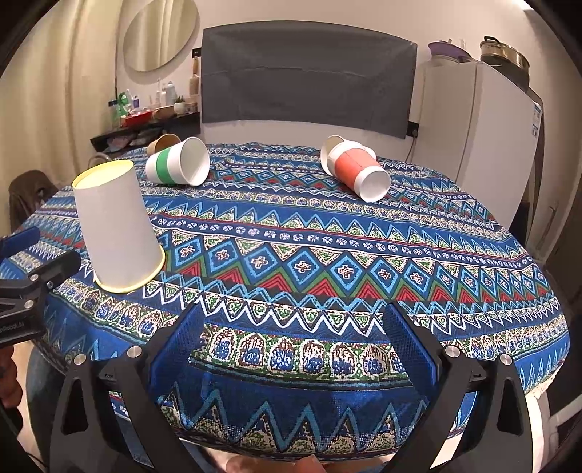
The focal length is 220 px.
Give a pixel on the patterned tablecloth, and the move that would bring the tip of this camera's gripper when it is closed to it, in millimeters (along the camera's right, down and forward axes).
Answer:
(327,262), offset (32, -18, 69)

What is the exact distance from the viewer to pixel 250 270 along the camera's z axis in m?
0.18

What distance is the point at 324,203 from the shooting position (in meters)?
0.29

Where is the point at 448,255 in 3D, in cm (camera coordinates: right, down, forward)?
(18.7, 1.6, 21.6)

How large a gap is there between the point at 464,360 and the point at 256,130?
4.191 ft

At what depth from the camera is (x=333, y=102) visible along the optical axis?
989 mm

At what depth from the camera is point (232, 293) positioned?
0.528 feet

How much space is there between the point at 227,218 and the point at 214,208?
0.03 meters

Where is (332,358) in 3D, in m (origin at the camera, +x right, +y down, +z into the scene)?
(0.025, 0.069, 0.119)

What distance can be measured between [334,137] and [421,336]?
0.36m

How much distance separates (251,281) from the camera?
6.78 inches

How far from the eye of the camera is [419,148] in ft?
3.31

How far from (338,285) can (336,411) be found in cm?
10.1

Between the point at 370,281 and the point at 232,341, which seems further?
the point at 370,281

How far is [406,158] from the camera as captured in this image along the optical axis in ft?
3.67

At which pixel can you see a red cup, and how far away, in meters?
[357, 167], 0.290 meters

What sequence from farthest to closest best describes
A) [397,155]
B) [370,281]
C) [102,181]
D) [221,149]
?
[397,155], [221,149], [370,281], [102,181]

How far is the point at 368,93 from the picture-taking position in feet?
3.07

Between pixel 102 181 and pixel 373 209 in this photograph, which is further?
pixel 373 209
